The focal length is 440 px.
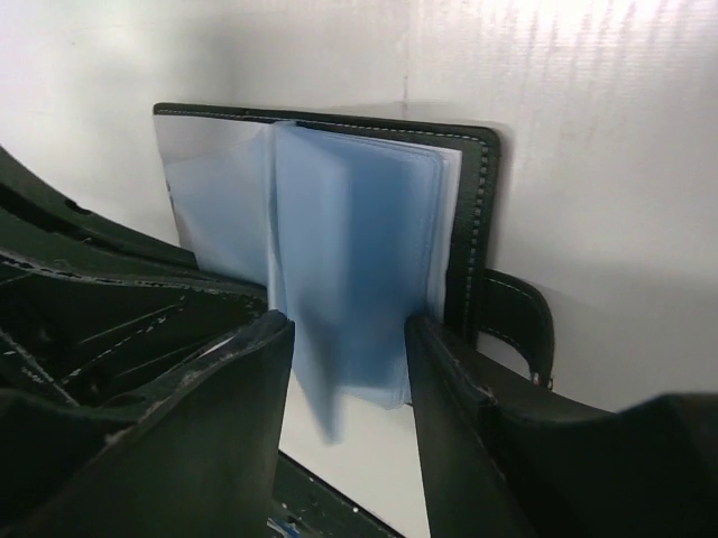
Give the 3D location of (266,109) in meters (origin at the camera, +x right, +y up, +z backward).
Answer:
(-0.034, 0.059, -0.165)

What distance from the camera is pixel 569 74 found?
102mm

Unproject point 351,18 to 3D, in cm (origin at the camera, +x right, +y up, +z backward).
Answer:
(-0.1, 7.4, -13.2)

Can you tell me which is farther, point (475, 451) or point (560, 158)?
point (560, 158)

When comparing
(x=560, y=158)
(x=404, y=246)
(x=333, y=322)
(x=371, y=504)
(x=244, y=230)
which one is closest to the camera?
(x=560, y=158)

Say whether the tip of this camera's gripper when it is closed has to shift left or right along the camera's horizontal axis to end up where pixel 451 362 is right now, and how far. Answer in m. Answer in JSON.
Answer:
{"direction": "right", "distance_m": 0.023}

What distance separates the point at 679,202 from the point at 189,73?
18.2cm

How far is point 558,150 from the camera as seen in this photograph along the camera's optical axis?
0.357 feet

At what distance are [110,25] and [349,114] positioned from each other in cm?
15.0

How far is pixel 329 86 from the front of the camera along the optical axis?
5.69 inches

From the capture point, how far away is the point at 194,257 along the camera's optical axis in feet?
0.594

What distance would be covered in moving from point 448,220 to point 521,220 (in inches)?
0.79

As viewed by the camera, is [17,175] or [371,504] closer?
[17,175]

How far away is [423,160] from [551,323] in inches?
2.30

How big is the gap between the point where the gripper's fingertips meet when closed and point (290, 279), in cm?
3.3

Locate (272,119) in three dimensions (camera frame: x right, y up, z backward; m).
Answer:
(-0.031, 0.054, -0.161)

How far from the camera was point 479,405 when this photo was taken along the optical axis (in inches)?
2.74

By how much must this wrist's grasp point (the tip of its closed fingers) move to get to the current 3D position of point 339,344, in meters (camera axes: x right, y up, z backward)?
(-0.004, -0.011, -0.014)

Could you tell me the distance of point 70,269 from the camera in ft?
0.444

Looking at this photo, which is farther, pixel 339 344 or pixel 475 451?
pixel 339 344

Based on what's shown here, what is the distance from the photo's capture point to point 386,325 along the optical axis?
0.507 ft

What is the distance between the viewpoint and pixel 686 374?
107 mm

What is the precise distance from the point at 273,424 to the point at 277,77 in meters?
0.117

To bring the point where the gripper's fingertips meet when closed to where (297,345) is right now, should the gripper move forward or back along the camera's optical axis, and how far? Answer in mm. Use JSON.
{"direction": "forward", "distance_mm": 30}

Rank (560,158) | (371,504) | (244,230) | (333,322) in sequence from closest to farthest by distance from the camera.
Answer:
(560,158), (333,322), (244,230), (371,504)

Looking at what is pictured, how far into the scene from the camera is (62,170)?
0.306 m

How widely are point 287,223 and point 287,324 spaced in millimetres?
41
